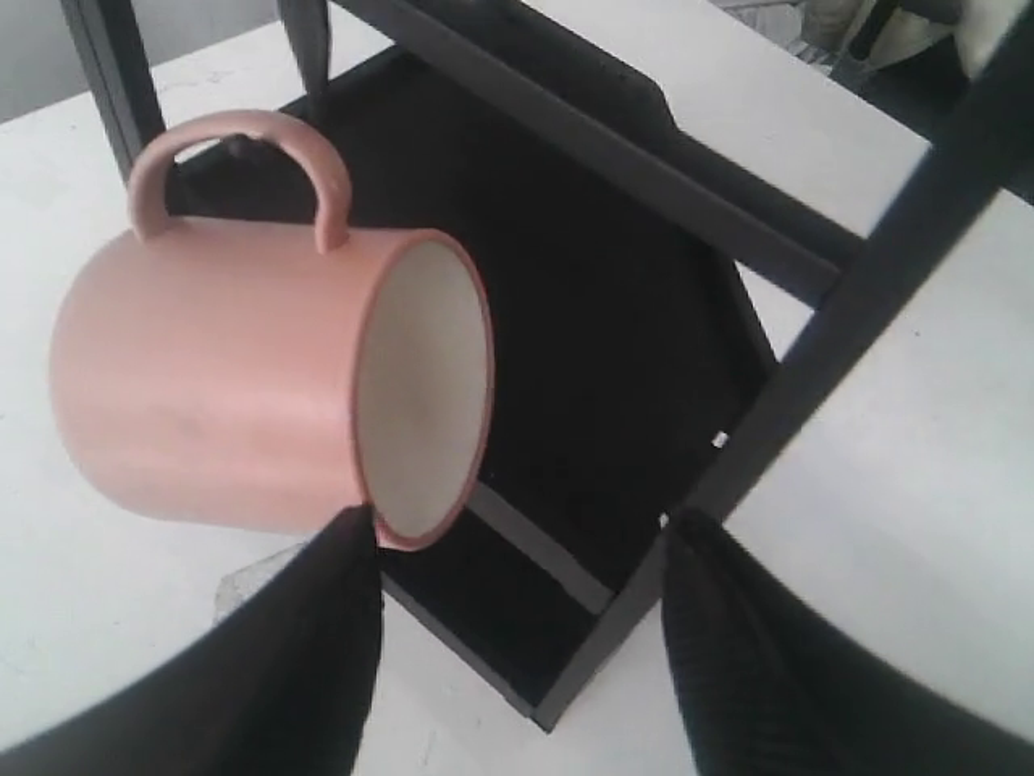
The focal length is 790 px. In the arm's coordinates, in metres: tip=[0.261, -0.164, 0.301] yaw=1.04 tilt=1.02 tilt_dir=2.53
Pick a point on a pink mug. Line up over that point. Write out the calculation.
Pink mug: at (256, 375)
Spot straight below the gripper: below the picture
Error right in the picture ≈ -0.056 m
Error up in the picture ≈ 0.059 m
Picture right, in the arm's axes = (cos(yaw), sin(yaw)) = (cos(1.04), sin(1.04)) = (0.506, 0.862)
Picture up, in the arm's axes = (-sin(yaw), cos(yaw)) = (-0.862, 0.506)
Move = error right * picture right + error up * picture up = -0.056 * (0.506, 0.862) + 0.059 * (-0.862, 0.506) = (-0.079, -0.018) m
Goal = tip + move = (0.261, -0.164) + (-0.079, -0.018) = (0.182, -0.182) m
Length of the move = sqrt((-0.079)^2 + (-0.018)^2) = 0.081 m
Lined up before the move (within 0.02 m)? 0.081 >= 0.02, so no
